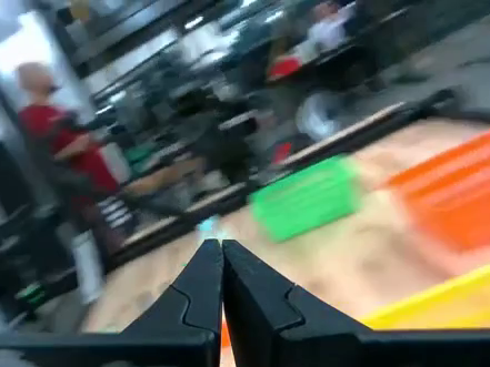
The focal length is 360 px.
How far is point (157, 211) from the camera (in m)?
0.807
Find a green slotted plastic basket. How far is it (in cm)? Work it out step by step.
Pixel: (315, 195)
Edge pixels: (258, 220), (354, 179)
Apparent span = √((354 − 258)² + (220 − 179)²) = 104 px
True span ≈ 14.3 cm
Distance = focal length × true span / apparent span = 360 × 14.3 / 104 = 49.5 cm
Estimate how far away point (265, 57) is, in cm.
351.2
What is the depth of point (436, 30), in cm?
412.1
